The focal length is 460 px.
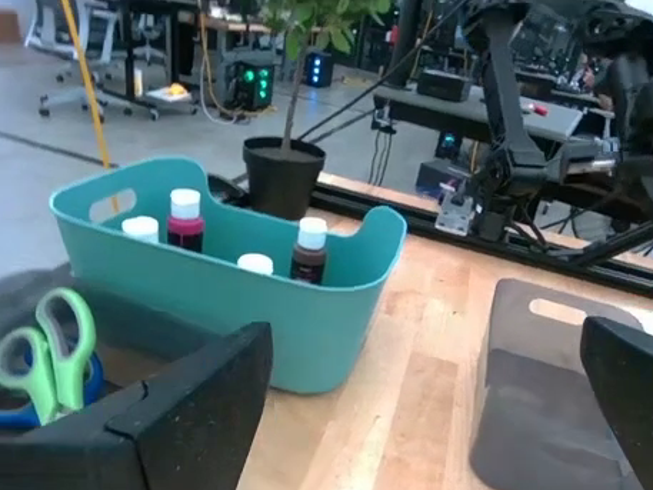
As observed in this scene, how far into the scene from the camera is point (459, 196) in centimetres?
79.4

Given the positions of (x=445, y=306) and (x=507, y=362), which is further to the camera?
(x=445, y=306)

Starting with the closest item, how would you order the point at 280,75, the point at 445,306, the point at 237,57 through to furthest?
the point at 445,306
the point at 237,57
the point at 280,75

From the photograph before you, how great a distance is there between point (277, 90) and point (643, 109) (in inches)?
208.84

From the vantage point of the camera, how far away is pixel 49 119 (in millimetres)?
3682

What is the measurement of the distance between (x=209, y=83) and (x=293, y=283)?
4642 millimetres

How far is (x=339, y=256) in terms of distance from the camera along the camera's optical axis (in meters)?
0.499

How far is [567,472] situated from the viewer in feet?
0.948

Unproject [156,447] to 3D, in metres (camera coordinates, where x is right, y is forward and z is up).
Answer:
(-0.023, 0.065, -0.028)

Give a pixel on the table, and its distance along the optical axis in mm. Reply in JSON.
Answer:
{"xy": [406, 377], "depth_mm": 420}

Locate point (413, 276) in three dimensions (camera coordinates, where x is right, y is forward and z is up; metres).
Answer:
(0.115, 0.596, -0.041)

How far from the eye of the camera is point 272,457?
1.090 feet

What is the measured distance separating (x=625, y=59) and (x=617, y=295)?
33.1cm

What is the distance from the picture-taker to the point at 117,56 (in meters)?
3.872

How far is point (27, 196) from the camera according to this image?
2.516 metres

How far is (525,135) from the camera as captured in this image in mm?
641

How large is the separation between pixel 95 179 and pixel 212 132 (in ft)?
12.325

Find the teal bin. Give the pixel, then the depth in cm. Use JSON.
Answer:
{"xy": [229, 283], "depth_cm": 33.6}

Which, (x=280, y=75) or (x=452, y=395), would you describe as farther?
(x=280, y=75)
